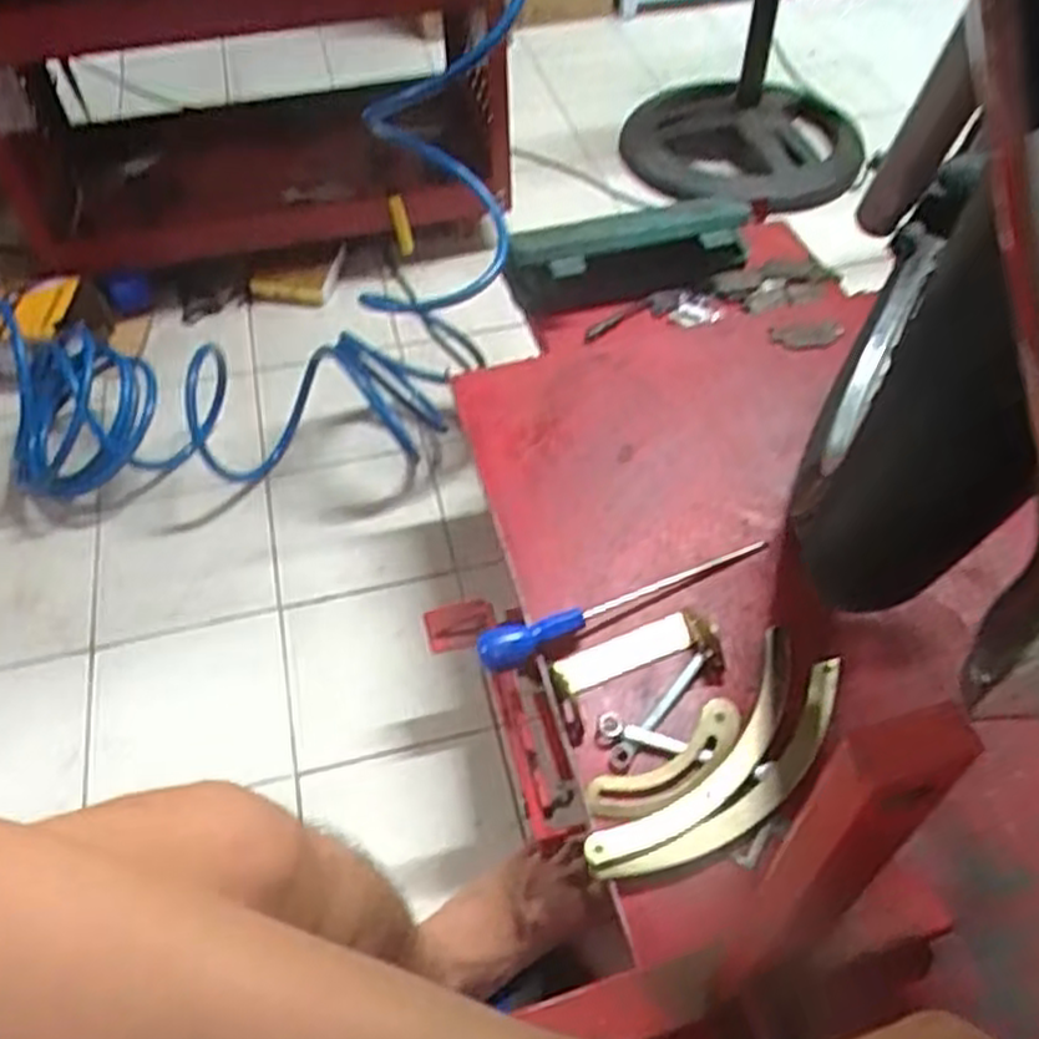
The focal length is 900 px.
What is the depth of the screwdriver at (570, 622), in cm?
77.7
